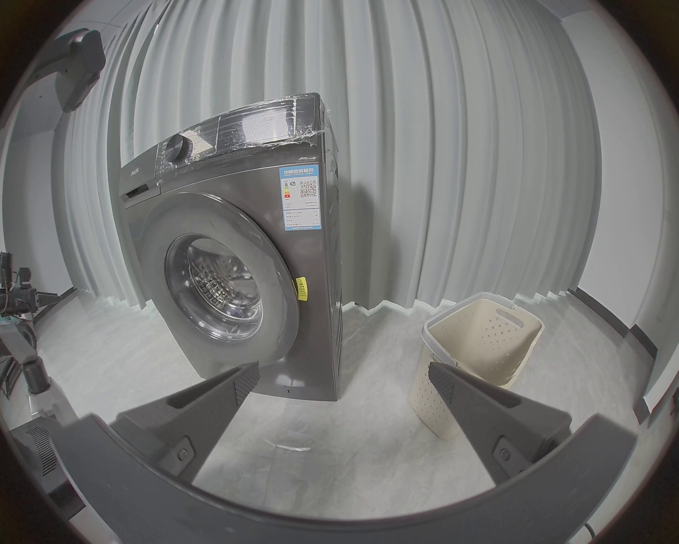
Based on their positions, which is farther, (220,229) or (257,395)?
(257,395)

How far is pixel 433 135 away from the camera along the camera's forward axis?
658mm

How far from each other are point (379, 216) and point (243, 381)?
2.794ft

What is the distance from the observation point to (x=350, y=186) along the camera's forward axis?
805 millimetres

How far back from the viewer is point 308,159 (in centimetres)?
26.8

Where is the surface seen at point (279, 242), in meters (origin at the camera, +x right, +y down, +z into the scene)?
(-0.113, -0.054, 0.330)

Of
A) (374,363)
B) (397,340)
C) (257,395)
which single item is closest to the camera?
(257,395)

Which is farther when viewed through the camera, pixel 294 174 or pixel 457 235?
pixel 457 235

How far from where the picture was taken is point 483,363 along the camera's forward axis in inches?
22.36

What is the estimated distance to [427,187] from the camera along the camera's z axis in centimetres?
77.3

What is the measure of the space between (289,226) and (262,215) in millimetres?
54

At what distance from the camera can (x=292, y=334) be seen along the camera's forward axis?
425mm

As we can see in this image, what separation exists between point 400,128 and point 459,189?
1.326ft

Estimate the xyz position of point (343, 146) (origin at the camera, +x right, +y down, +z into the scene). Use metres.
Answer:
(0.014, -0.556, 0.728)

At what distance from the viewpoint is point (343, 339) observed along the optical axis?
856 mm

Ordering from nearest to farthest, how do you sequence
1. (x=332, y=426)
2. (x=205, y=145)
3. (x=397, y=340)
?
1. (x=205, y=145)
2. (x=332, y=426)
3. (x=397, y=340)

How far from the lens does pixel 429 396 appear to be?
1.404 ft

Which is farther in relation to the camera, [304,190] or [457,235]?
[457,235]

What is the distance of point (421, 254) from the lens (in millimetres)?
919

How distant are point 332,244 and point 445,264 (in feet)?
2.626

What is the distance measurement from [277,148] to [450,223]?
890 mm

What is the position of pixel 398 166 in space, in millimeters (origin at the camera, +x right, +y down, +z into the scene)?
(273, -492, 773)

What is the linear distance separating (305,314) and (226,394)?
13.16 inches
